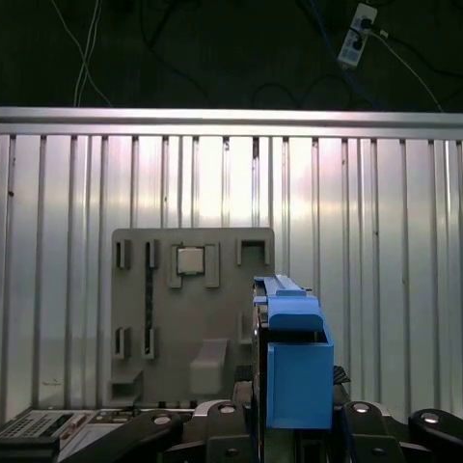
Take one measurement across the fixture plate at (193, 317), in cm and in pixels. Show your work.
Actual span ≈ 22.0 cm
Opposite edges: (191, 229), (191, 403)
Apparent span = 403 − 229 = 174 px
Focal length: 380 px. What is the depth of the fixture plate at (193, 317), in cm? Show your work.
Depth = focal length × actual span ÷ apparent span = 380 × 22.0 ÷ 174 = 48.0 cm
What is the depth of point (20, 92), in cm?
133.6
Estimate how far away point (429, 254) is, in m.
0.51
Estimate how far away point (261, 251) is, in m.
0.49
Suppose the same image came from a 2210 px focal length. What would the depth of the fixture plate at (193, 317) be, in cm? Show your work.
Depth = focal length × actual span ÷ apparent span = 2210 × 22.0 ÷ 174 = 279.4 cm
